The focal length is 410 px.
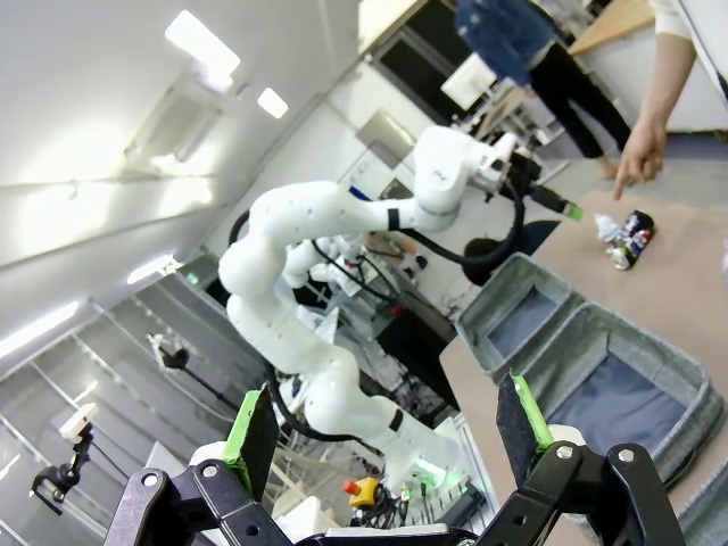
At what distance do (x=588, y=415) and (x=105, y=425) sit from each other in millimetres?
3288

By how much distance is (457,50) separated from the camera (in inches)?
191.99

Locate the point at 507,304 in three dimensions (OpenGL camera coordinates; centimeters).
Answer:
(34.3, -4.3, -93.1)

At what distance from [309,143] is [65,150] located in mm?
3965

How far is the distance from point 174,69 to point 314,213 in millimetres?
2258

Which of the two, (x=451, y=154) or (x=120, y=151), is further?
(x=120, y=151)

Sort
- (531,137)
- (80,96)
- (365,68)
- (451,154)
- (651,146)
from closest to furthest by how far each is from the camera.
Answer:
(651,146) → (451,154) → (80,96) → (531,137) → (365,68)

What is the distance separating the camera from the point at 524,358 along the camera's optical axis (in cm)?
67.2

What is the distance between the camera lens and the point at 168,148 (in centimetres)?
293.5

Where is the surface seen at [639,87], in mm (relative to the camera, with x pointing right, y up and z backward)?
(1712, 1218, -1932)

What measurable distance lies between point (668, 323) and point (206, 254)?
5.785 m

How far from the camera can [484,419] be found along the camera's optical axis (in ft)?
2.413

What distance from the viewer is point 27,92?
4.192 feet

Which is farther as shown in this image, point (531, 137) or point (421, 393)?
point (531, 137)

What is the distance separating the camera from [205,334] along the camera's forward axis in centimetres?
446.8

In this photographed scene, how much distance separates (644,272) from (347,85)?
556.1 centimetres

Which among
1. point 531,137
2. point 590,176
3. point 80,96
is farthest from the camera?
point 531,137

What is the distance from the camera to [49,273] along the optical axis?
7.874 ft

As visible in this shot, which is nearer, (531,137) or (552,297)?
(552,297)

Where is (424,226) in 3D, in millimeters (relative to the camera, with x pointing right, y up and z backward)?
(128, 117, -821)

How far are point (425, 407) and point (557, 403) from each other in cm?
220.4

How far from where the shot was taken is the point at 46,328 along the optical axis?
2546 millimetres

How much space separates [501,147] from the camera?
2.325ft
